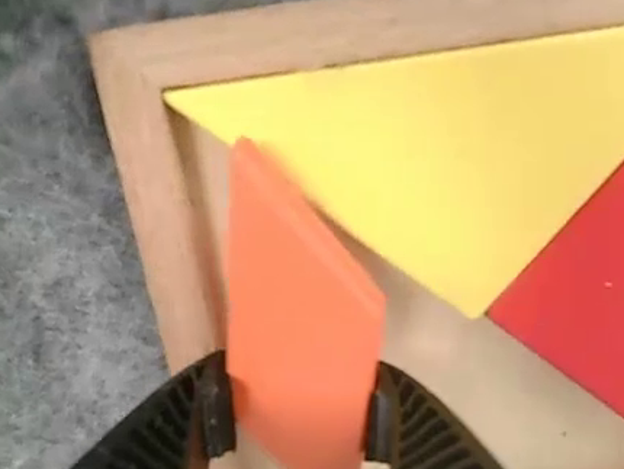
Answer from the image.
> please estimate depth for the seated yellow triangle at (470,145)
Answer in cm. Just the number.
11.6
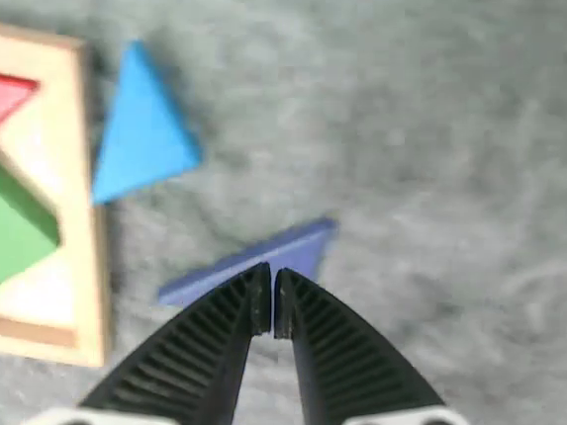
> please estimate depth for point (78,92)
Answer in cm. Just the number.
11.7
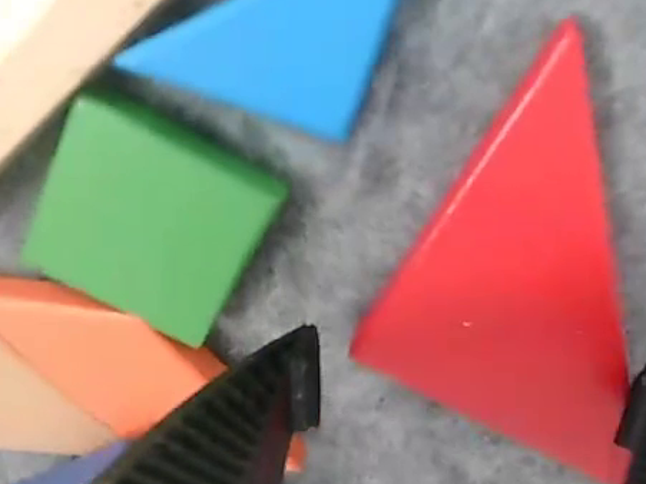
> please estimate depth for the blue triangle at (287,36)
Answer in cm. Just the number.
9.3
